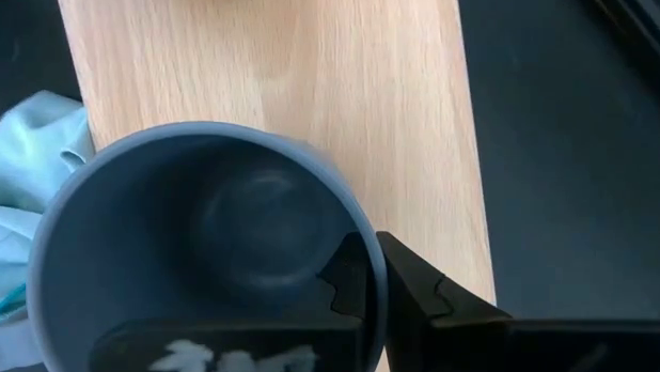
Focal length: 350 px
Along the viewing direction, how far away is the surface at (420, 37)?
A. 1.9 inches B. 6.6 inches C. 3.6 inches D. 12.2 inches
B
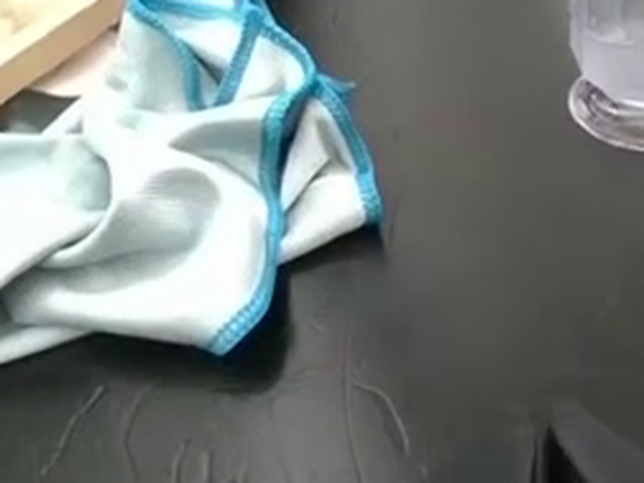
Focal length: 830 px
Along the viewing direction, how far away is the surface at (376, 269)?
A. 4.8 inches B. 10.1 inches
B
